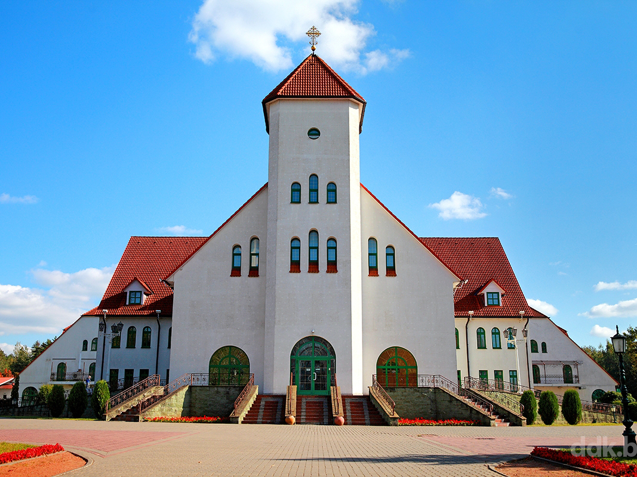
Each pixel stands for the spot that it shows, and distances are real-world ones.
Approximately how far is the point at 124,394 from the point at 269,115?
19447 mm

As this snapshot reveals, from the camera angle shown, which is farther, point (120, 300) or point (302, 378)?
point (120, 300)

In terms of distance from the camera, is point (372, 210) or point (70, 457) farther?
point (372, 210)

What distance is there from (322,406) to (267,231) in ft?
37.7

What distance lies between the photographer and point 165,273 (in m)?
42.8

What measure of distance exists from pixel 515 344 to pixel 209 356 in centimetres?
2039

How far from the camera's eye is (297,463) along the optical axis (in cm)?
1289

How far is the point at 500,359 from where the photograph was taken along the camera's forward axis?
1577 inches

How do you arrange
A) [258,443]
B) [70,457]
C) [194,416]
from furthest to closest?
[194,416] → [258,443] → [70,457]

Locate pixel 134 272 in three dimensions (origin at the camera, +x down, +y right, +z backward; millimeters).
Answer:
(2658, -14522, -42882)

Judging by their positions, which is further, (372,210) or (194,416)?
(372,210)

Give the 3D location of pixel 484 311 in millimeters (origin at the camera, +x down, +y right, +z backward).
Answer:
(5447, 12364, -40877)

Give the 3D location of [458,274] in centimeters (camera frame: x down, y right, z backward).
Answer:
(289, 1125, -4395)

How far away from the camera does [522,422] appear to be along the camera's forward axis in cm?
2657

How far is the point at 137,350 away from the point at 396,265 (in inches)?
771

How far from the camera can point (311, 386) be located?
31.4 metres

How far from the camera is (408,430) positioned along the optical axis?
75.4ft

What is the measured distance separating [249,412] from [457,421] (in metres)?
10.3

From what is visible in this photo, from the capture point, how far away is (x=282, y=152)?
34.3 m

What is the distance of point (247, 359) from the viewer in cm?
3319

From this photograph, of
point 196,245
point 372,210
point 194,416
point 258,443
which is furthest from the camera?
point 196,245

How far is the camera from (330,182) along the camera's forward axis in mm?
34077

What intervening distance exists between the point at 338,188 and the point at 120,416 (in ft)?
58.2
